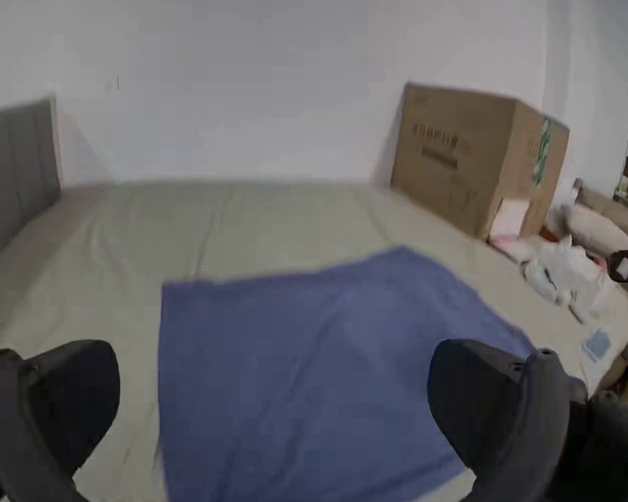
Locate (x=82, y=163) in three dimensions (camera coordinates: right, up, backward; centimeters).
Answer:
(-92.7, 33.0, -84.8)

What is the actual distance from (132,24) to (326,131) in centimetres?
90.4

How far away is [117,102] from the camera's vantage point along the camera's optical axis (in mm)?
787

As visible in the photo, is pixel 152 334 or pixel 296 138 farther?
pixel 296 138

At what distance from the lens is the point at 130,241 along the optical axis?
0.566 metres

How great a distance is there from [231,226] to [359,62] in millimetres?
892

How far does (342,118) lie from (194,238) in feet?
2.775

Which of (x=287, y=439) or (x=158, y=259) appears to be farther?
(x=158, y=259)

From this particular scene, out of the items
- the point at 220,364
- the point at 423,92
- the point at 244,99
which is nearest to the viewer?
the point at 220,364

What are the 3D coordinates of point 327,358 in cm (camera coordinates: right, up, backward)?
(2.3, -16.5, -42.0)

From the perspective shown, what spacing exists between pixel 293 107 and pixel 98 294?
96.5 centimetres

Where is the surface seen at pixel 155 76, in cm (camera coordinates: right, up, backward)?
(-56.9, 63.0, -78.9)

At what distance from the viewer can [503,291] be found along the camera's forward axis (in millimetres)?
654

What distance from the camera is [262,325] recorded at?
0.452 metres

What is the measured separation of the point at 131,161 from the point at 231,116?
0.447 m

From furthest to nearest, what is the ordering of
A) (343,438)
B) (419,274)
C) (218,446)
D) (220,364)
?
(419,274) → (220,364) → (343,438) → (218,446)

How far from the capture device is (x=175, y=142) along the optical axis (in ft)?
3.133

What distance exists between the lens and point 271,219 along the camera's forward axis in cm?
78.4

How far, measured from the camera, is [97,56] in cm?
65.5

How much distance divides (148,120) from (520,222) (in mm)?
1505

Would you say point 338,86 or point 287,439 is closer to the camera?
point 287,439

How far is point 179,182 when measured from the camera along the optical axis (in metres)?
0.926

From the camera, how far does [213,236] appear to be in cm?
65.0
